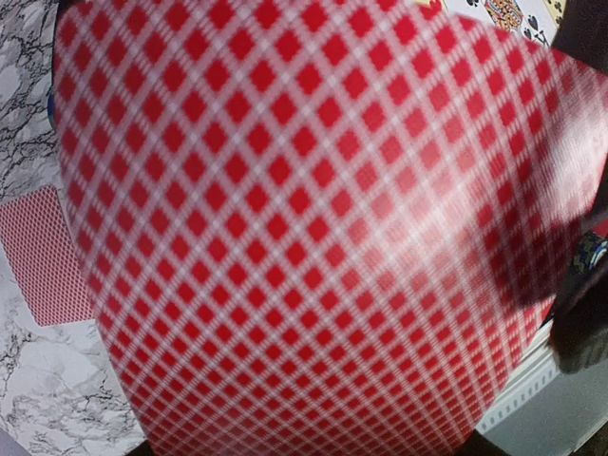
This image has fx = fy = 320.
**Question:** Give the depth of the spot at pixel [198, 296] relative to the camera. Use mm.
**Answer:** 37 mm

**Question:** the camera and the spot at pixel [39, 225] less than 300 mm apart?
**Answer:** yes

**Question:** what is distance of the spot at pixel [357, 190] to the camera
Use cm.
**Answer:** 3.3 cm

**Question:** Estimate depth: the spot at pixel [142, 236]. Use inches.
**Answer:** 1.3 in

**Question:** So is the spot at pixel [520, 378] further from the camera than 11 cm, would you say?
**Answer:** yes

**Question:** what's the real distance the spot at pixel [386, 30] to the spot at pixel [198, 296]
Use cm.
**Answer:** 3.7 cm

